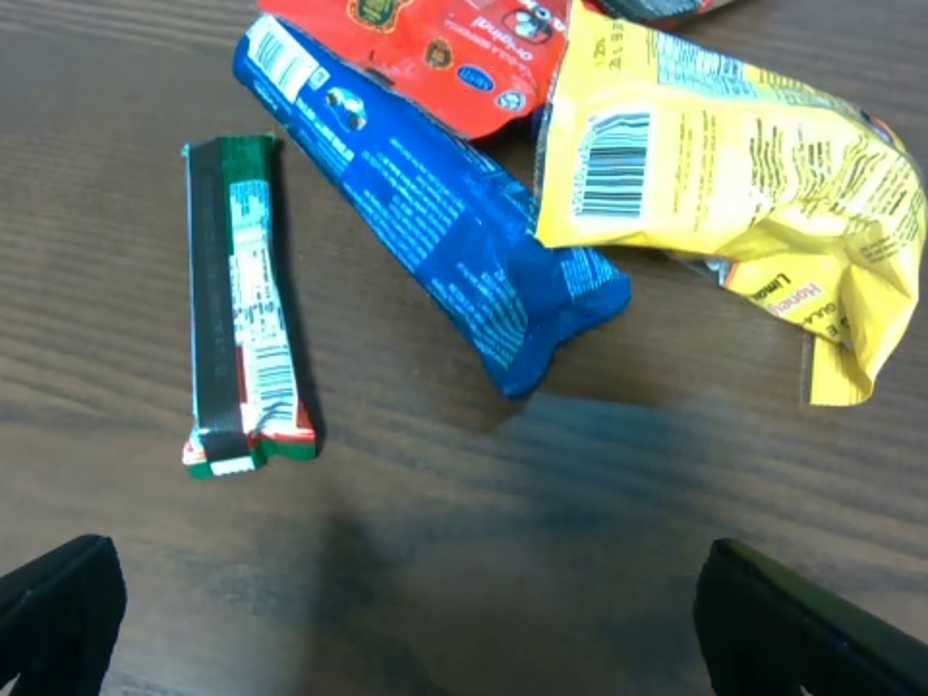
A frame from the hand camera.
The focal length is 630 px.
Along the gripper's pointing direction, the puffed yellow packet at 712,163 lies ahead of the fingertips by 11.3 centimeters.
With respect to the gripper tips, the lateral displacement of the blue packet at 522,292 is 3.6 centimeters to the right.
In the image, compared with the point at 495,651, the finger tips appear higher.
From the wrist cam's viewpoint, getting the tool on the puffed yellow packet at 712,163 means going up.
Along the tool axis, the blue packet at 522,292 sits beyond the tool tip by 10.3 centimeters.
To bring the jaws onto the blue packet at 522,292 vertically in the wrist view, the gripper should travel 0.6 centimeters up.
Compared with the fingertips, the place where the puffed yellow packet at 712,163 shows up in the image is higher.
